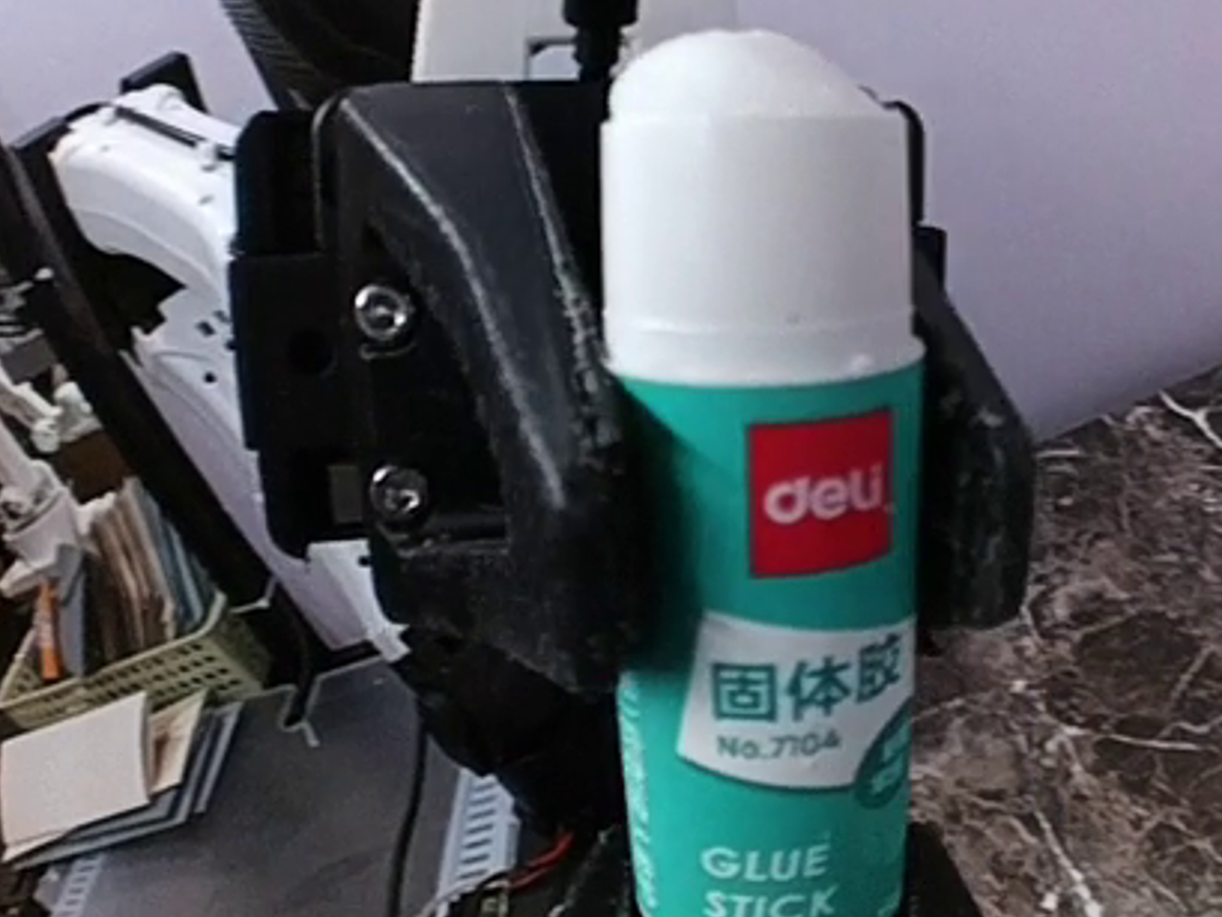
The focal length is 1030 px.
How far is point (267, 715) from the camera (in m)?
0.678
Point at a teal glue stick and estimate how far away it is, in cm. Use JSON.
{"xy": [769, 359], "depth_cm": 6.2}
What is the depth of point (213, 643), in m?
0.671
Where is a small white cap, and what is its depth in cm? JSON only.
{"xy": [754, 174], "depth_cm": 6.1}
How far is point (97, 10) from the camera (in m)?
0.505
